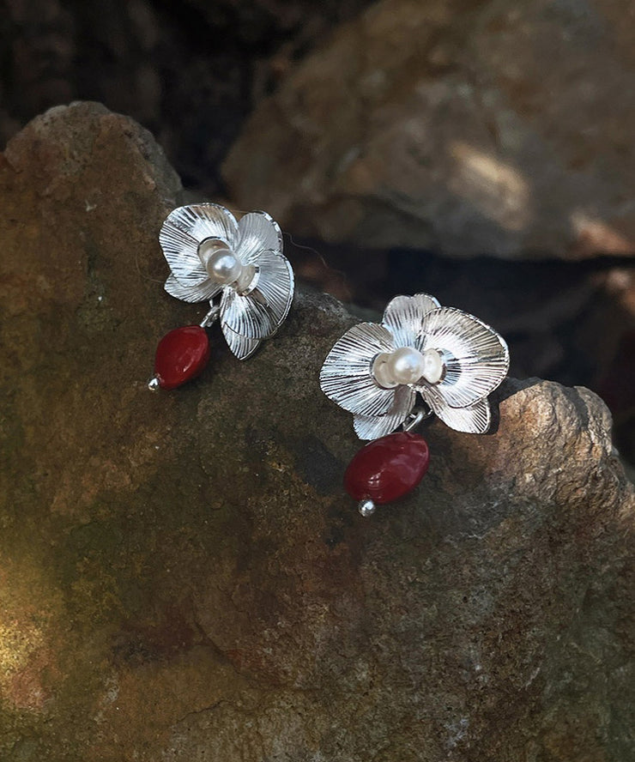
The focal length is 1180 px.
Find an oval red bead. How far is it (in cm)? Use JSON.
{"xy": [387, 468], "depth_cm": 15.1}
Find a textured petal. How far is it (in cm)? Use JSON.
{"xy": [465, 355], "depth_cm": 15.8}
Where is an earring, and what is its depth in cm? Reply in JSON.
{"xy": [397, 384], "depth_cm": 16.0}
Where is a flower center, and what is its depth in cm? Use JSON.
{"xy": [408, 366], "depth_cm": 15.7}
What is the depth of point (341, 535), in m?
0.154
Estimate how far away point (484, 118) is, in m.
0.224
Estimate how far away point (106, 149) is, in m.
0.176
